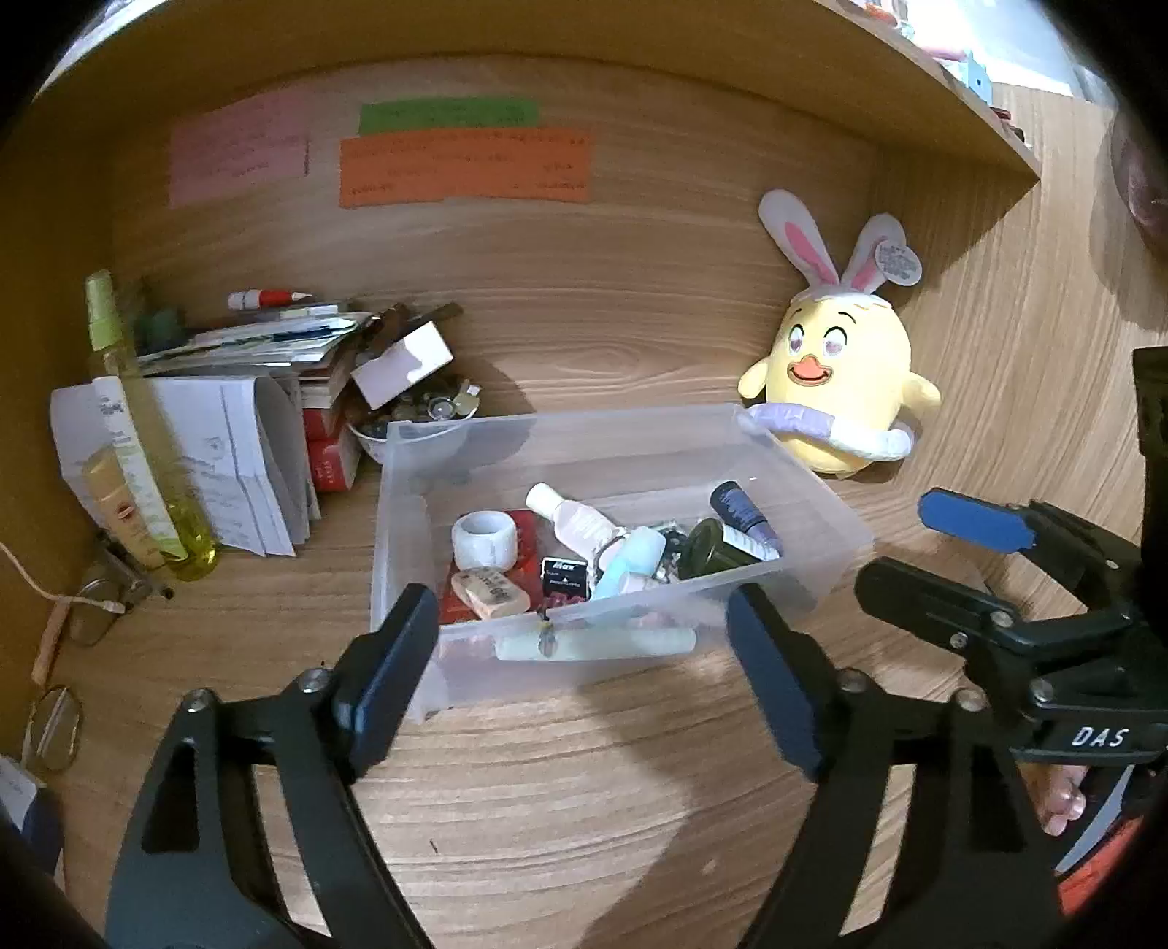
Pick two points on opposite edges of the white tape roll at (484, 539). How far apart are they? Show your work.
Actual span ≈ 3.7 cm
Edges: (452, 540), (517, 540)
Span in pixels = 517 − 452 = 65 px
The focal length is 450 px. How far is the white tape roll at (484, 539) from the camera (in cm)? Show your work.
Depth = focal length × actual span ÷ span in pixels = 450 × 3.7 ÷ 65 = 25.6 cm
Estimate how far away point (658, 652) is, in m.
0.218
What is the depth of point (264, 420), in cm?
21.4
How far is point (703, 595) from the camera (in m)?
0.189
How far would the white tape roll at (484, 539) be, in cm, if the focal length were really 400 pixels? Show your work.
Depth = focal length × actual span ÷ span in pixels = 400 × 3.7 ÷ 65 = 22.8 cm
